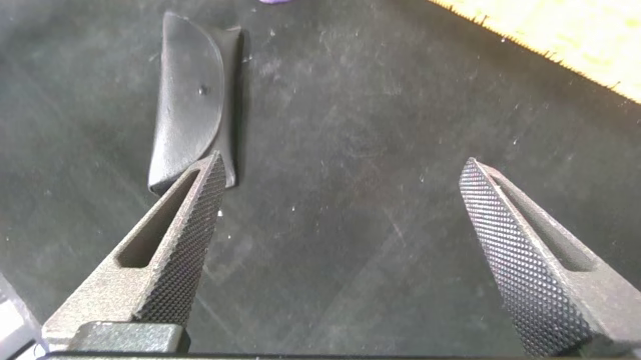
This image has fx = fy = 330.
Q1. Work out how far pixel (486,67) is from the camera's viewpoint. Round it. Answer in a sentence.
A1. It's roughly 0.27 m from the lens.

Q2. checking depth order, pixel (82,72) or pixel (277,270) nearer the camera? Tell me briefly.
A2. Pixel (277,270).

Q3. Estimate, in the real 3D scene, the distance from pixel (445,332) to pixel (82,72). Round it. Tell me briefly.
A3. Looks like 0.44 m.

